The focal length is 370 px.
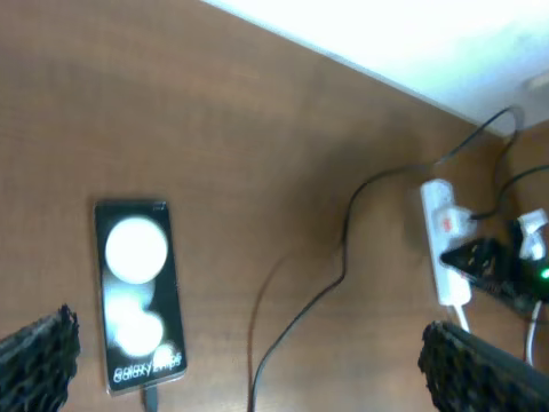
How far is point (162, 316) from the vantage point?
33.6 cm

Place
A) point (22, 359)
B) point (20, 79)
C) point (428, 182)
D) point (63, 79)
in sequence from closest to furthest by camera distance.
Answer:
1. point (22, 359)
2. point (20, 79)
3. point (63, 79)
4. point (428, 182)

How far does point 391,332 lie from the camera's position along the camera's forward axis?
0.526m

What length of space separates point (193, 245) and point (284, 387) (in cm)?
18.3

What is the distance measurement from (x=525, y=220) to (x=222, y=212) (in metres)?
0.471

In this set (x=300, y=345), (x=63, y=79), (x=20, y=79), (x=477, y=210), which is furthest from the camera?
(x=477, y=210)

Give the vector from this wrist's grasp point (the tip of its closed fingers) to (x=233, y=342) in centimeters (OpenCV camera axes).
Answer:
(-3.7, 10.6, 28.3)

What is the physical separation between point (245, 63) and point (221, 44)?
0.039 metres

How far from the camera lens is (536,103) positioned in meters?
0.814

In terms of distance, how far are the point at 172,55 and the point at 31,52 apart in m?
0.144

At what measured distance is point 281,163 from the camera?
0.483m

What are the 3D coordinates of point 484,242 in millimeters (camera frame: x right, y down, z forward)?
(309, 53, 558)

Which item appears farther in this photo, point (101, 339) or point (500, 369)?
point (101, 339)

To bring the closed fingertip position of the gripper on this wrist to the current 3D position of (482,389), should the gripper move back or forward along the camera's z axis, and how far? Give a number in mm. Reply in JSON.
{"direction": "back", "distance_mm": 17}

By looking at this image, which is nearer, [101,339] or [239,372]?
[101,339]

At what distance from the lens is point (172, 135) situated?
396 millimetres

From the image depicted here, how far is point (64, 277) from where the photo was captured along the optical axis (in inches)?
11.86

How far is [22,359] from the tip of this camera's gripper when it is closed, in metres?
0.051

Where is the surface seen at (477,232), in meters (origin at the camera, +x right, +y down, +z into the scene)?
(0.401, 0.053, 0.749)

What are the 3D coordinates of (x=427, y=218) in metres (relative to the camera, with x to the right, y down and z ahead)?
(0.261, 0.021, 0.647)

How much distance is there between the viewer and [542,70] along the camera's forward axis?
0.692 meters

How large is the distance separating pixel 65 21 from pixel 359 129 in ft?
1.398

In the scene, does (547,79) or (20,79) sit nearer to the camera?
(20,79)

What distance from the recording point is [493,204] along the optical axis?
2.731 ft

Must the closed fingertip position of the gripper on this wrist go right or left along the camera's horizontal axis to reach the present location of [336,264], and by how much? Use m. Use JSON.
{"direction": "right", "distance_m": 0.087}

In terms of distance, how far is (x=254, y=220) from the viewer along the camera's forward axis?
43.4 centimetres

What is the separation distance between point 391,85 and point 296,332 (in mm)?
494
